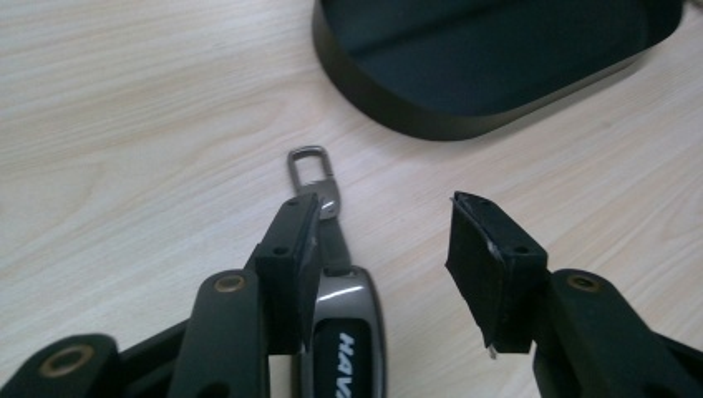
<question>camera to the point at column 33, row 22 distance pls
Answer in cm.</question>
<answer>Close to 18.6 cm.</answer>
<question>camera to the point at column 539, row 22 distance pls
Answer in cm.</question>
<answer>Close to 26.8 cm.</answer>
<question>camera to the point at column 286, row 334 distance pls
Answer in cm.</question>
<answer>Close to 7.8 cm.</answer>
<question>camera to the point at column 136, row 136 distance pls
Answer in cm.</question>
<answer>Close to 17.8 cm.</answer>
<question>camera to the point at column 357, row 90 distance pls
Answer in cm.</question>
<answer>Close to 19.7 cm.</answer>
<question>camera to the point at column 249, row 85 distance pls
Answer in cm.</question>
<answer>Close to 20.0 cm.</answer>
